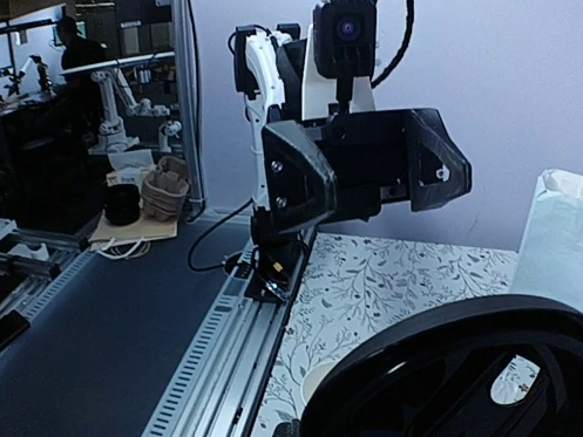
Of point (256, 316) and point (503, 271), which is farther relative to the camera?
point (503, 271)

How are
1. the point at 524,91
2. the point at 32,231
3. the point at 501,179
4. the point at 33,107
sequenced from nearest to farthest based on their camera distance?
the point at 524,91
the point at 501,179
the point at 32,231
the point at 33,107

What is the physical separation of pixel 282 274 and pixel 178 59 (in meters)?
0.535

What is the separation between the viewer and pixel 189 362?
1.852 feet

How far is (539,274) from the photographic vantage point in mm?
516

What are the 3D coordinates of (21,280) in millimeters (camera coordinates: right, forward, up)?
(-598, 741, -131)

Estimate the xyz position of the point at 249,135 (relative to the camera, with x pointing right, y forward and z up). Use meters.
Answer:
(-0.097, 0.901, 0.190)

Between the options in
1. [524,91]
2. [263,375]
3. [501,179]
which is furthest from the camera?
[501,179]

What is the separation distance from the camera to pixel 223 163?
3.128ft

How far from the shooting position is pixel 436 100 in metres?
0.756

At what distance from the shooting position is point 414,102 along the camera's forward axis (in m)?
0.768

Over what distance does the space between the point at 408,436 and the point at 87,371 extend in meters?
0.595

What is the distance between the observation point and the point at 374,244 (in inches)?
33.36

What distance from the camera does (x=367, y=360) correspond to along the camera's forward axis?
7.4cm

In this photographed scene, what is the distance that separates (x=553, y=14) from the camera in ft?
1.993

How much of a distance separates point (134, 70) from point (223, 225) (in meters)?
0.838

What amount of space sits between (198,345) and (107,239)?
0.408m

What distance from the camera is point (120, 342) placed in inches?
23.40

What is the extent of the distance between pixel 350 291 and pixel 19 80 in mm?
3728

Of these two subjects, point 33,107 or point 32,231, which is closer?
point 32,231

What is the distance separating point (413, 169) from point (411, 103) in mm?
583

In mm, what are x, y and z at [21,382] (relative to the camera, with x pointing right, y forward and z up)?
(-435, 502, -256)
